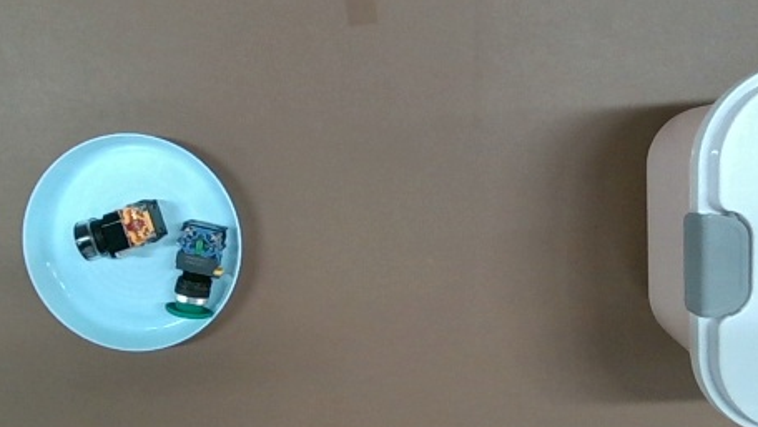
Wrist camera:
- width (the light blue plate): 18.5 centimeters
- distance from the orange switch located at [122, 230] to the light blue plate located at [60, 289]: 9.1 centimeters
- depth reading for the blue-green switch located at [198, 261]: 52.4 centimeters
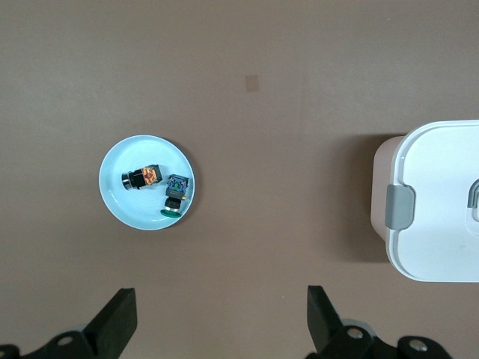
- width (the plate): 18.5 centimeters
- distance from the orange switch located at [141, 177] to the plate located at [120, 204]: 8.7 centimeters
- depth reading for the plate: 57.8 centimeters
